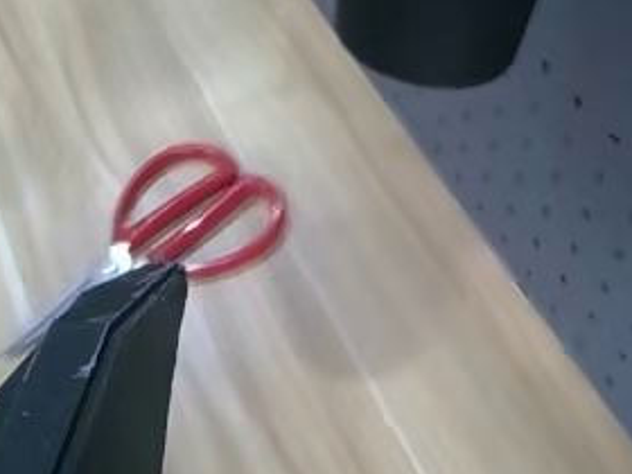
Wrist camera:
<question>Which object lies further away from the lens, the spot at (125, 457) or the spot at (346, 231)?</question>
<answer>spot at (346, 231)</answer>
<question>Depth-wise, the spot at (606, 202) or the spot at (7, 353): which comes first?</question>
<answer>spot at (606, 202)</answer>
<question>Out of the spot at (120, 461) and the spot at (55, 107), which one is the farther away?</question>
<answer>spot at (55, 107)</answer>
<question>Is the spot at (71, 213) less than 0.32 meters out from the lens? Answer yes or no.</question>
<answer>no</answer>
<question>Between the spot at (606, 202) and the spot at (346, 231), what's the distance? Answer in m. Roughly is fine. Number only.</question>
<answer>0.17</answer>
